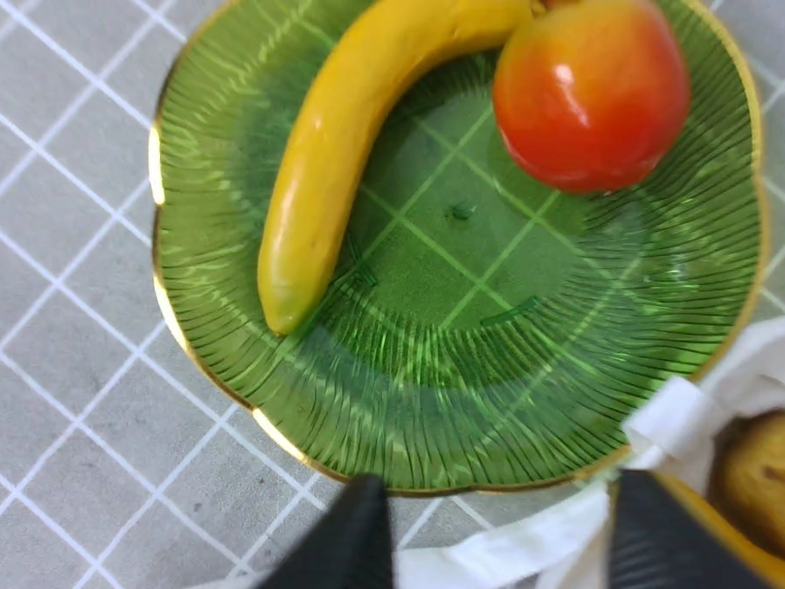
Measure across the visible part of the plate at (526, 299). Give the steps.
Real span ≈ 24.5 cm
Opposite edges: (153, 247), (766, 247)
Span in pixels = 766 - 153 = 613 px
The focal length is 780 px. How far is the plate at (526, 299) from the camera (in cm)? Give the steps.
Distance from the camera = focal length * real span / span in pixels = 780 * 24.5 / 613 = 31.2 cm
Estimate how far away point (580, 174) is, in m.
0.30
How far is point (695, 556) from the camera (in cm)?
8.8
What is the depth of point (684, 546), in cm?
9.0
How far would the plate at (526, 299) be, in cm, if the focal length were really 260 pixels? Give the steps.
Distance from the camera = focal length * real span / span in pixels = 260 * 24.5 / 613 = 10.4 cm
